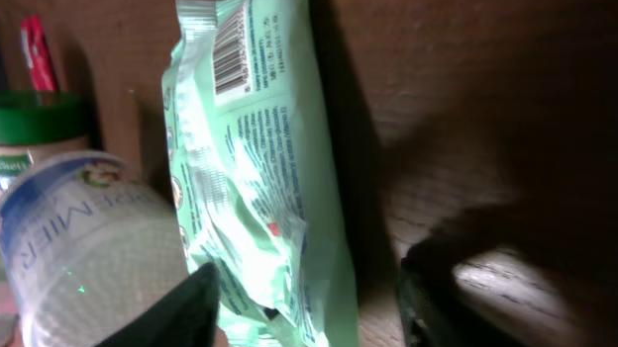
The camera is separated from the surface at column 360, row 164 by 3.8 inches.
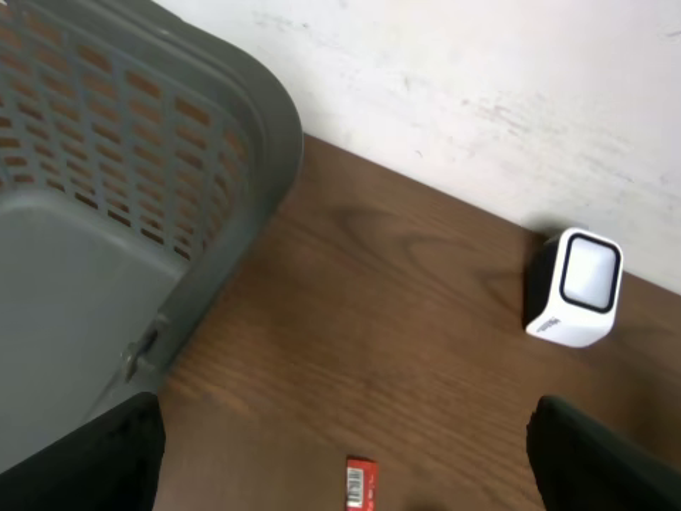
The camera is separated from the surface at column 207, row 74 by 10.6 inches.
